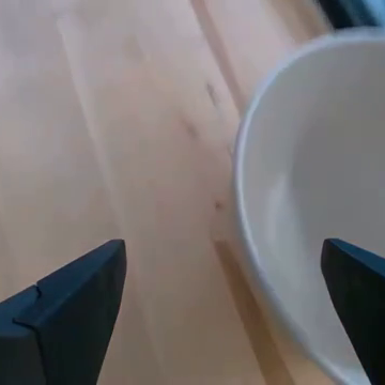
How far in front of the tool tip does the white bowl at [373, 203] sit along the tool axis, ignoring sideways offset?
Close to 55 mm.
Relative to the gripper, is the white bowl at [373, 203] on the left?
No.
